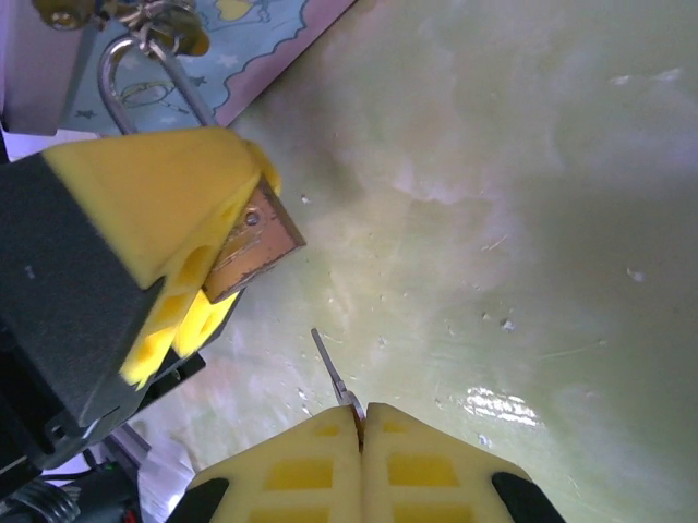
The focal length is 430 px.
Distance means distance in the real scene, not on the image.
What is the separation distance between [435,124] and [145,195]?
6.9 cm

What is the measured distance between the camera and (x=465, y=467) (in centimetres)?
6.5

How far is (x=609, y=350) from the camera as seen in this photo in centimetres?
8.2

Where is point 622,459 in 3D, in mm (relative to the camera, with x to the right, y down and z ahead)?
(53, 39, 83)

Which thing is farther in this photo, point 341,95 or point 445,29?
point 341,95

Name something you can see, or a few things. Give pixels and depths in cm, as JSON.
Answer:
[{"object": "key", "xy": [329, 369], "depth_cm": 14.5}, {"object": "padlock", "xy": [260, 243], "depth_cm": 10.5}]

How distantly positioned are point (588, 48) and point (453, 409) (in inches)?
3.46

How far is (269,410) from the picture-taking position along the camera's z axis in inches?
7.39

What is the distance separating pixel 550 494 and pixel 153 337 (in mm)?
98

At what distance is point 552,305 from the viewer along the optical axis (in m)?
0.090

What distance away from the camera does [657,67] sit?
0.234ft

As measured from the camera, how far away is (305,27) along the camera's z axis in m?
0.127

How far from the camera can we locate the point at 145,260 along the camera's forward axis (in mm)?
82

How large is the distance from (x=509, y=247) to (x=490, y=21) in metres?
0.050

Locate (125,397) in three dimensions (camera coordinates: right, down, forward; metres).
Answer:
(-0.055, 0.033, 0.102)

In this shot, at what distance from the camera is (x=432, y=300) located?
0.372 ft

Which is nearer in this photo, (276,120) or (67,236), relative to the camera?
(67,236)

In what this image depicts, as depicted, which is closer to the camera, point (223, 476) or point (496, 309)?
point (223, 476)
